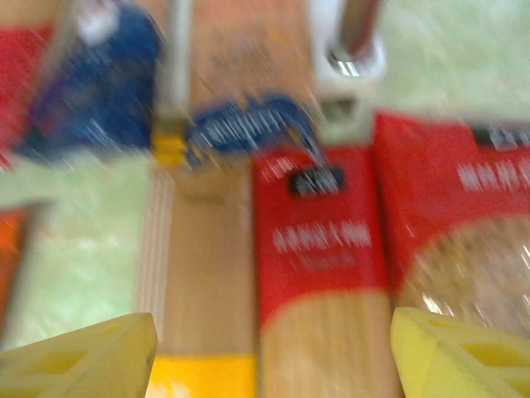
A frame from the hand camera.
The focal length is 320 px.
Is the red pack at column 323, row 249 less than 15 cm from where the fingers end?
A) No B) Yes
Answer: B) Yes
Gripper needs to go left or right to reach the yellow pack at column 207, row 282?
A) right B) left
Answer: B) left
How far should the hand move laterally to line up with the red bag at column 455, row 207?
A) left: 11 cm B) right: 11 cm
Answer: B) right: 11 cm
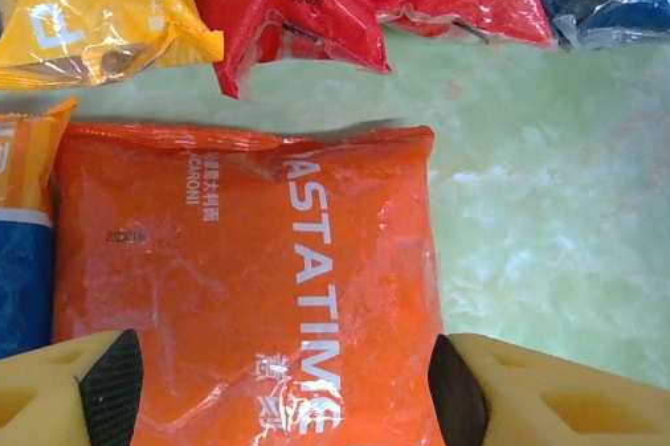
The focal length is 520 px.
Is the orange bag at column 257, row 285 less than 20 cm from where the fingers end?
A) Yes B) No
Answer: A) Yes
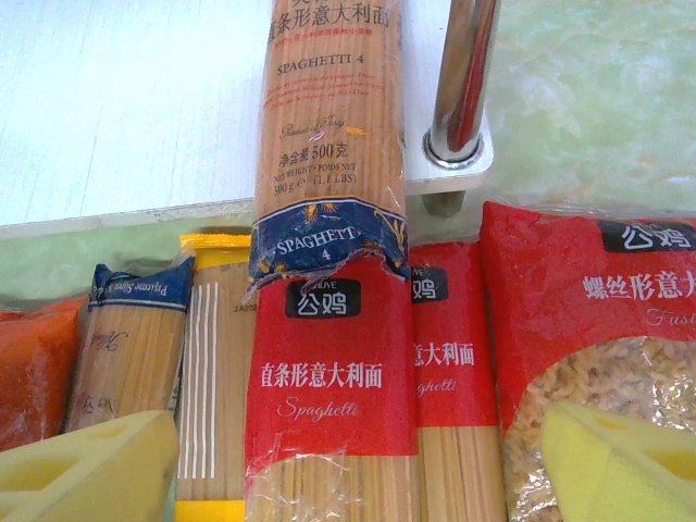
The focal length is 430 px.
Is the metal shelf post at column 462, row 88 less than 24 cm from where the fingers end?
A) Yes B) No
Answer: A) Yes
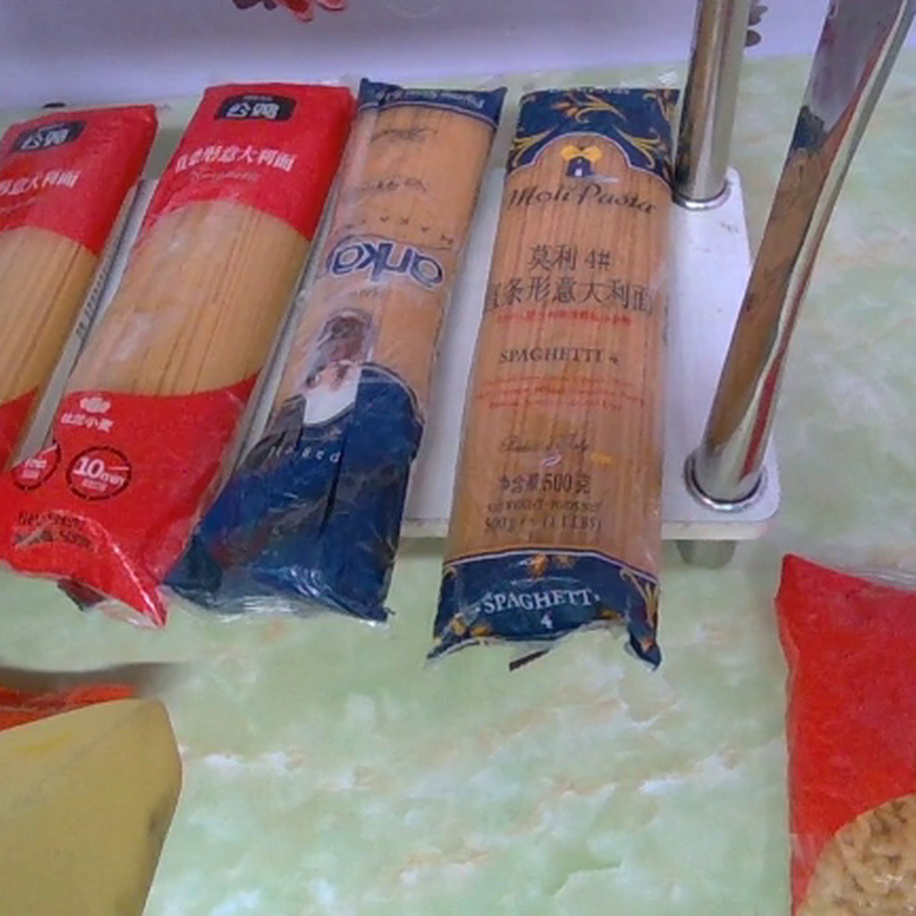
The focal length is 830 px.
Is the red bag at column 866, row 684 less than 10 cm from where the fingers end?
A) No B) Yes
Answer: A) No
